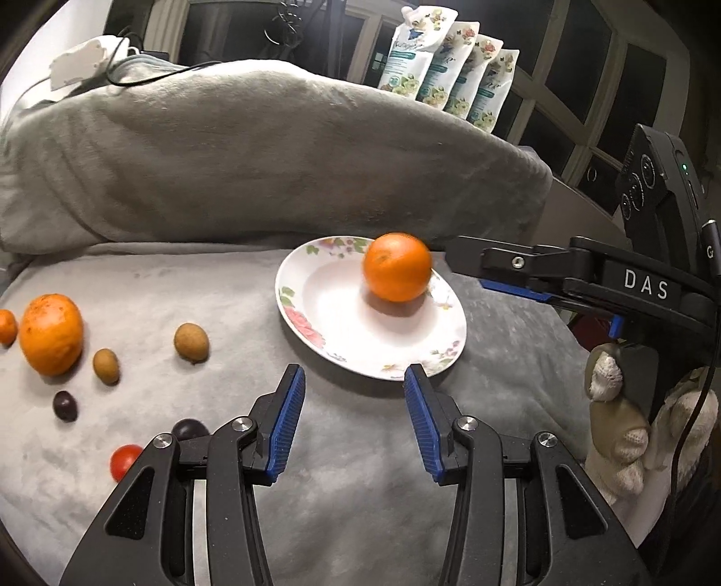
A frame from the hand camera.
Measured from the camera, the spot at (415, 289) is 24.3cm away.
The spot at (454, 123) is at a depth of 26.8cm.
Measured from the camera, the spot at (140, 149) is 17.1cm away.
